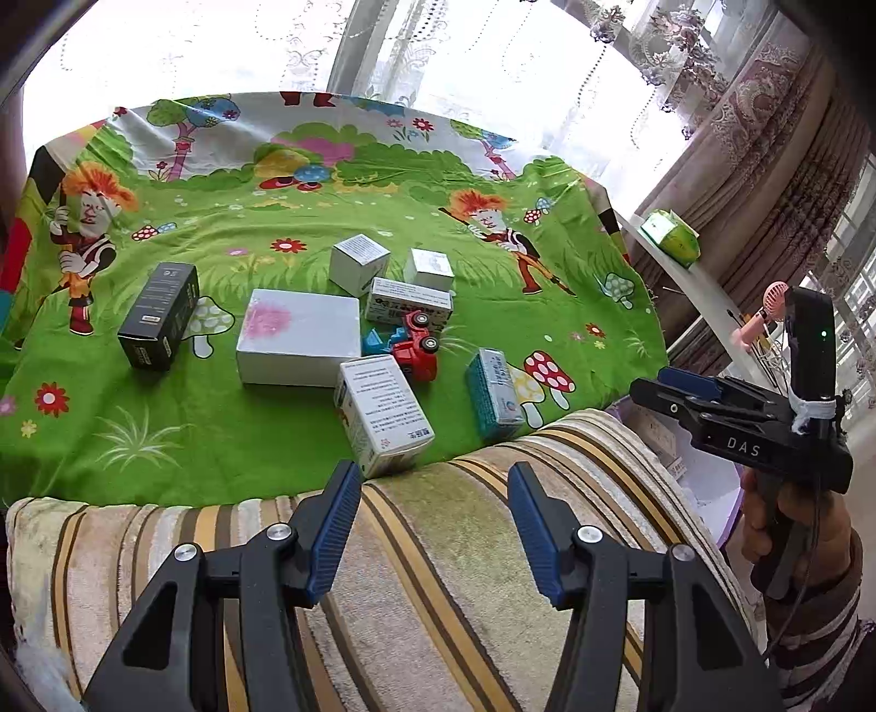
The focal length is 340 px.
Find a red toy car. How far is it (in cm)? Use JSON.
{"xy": [416, 346], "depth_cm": 25.5}
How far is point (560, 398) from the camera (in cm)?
32.1
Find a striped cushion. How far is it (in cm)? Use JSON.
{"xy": [438, 575], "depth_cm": 12.3}
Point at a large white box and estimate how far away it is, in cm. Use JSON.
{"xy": [299, 337], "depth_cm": 22.0}
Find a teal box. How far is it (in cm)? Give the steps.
Location: (493, 395)
Edge pixels: (470, 400), (514, 388)
Size in pixels = sqrt((514 - 470)**2 + (400 - 388)**2) = 46 px
Physical size ~ 3.7 cm
Distance = focal length * physical size / size in pixels = 340 * 3.7 / 46 = 27.3 cm
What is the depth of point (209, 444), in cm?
18.5
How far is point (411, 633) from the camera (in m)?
0.100
